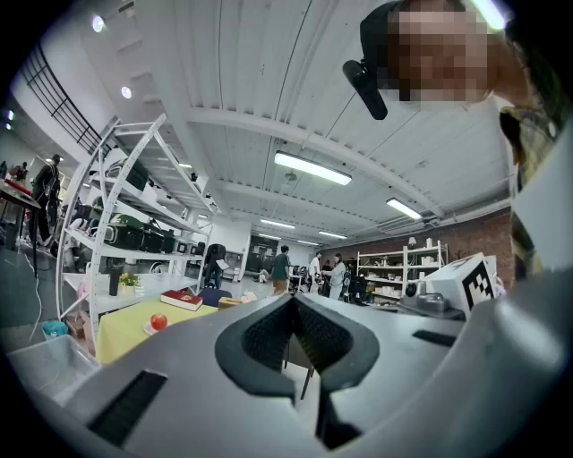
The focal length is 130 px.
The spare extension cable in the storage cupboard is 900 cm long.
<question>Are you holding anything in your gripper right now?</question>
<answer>No, my gripper doesn't appear to be holding anything.</answer>
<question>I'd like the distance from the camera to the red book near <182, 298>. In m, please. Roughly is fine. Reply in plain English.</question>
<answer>The camera is separated from the red book near <182, 298> by 0.7 metres.</answer>
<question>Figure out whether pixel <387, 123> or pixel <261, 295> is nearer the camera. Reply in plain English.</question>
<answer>The nearer to the camera, of pixel <261, 295> and pixel <387, 123>, is pixel <387, 123>.</answer>
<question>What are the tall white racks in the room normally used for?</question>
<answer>They are normally used for storing things on their shelves.</answer>
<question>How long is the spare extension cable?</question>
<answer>900 cm</answer>
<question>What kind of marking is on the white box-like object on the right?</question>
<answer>It has a black and white blocky square pattern, like a printed marker.</answer>
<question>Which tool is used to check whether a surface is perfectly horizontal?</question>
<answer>A spirit level</answer>
